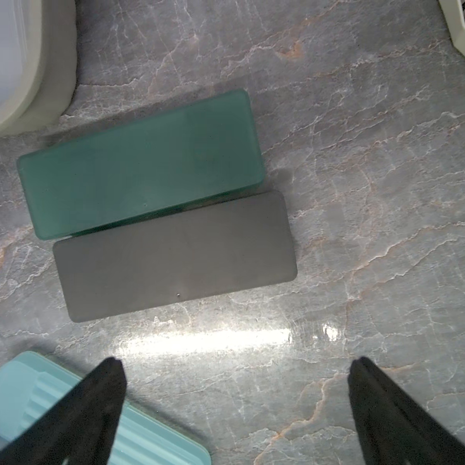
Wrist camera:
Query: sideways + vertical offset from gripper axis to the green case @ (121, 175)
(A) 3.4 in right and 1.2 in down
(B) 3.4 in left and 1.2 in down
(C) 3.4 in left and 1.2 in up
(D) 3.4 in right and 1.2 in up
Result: C
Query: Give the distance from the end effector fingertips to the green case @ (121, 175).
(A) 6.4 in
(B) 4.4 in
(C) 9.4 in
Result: A
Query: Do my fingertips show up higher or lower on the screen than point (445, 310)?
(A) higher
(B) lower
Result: B
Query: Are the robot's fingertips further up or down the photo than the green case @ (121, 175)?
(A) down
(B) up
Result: A
